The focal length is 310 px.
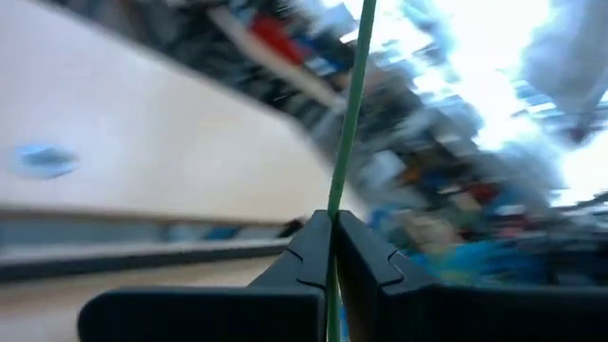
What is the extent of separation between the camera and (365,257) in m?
0.071

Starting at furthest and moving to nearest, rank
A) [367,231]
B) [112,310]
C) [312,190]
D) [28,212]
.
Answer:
[312,190] → [28,212] → [367,231] → [112,310]

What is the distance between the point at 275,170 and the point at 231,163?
0.179 metres

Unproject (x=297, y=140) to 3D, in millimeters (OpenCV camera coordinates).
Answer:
(-35, -143, 1327)

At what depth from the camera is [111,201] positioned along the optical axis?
1.579 ft

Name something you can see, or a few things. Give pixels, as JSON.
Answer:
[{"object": "green stalk", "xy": [350, 104]}]

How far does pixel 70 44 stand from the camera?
0.732 meters

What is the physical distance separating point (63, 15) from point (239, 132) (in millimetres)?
550

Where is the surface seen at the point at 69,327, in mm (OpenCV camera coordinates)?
(-254, 166, 327)

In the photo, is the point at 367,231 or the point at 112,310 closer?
the point at 112,310

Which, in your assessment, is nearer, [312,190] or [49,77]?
[49,77]

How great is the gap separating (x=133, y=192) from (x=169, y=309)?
1.854 ft

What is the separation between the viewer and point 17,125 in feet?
1.543

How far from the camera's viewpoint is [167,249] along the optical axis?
0.460 m

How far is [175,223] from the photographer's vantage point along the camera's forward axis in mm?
560

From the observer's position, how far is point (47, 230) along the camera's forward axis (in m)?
0.400

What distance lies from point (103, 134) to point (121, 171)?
0.323 ft

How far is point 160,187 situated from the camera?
0.576 m
